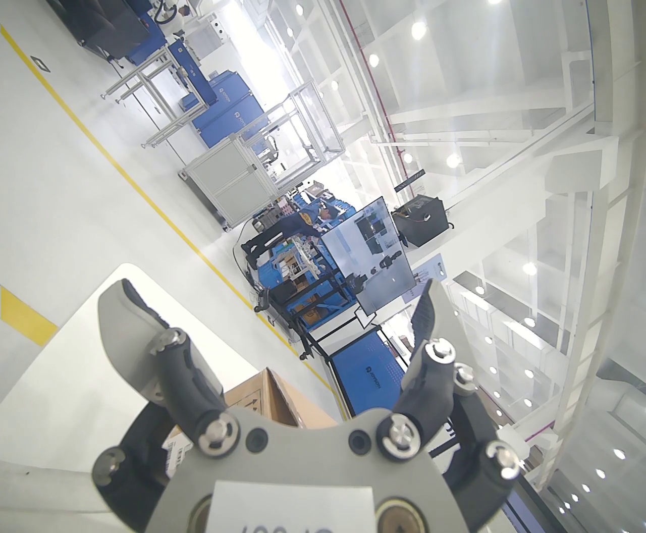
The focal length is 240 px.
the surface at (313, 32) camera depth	8192 millimeters
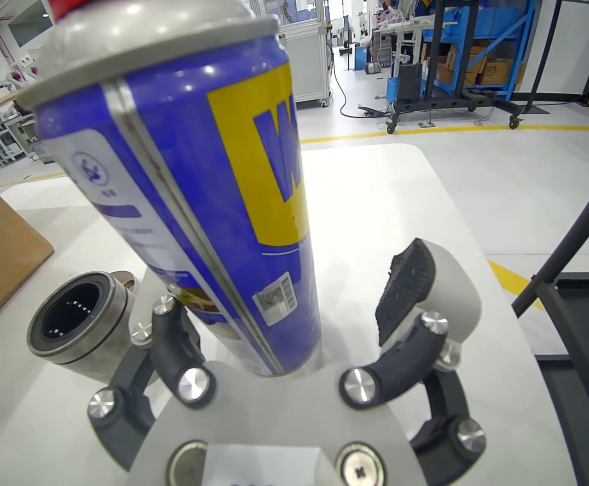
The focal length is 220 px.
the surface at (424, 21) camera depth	1745 millimeters
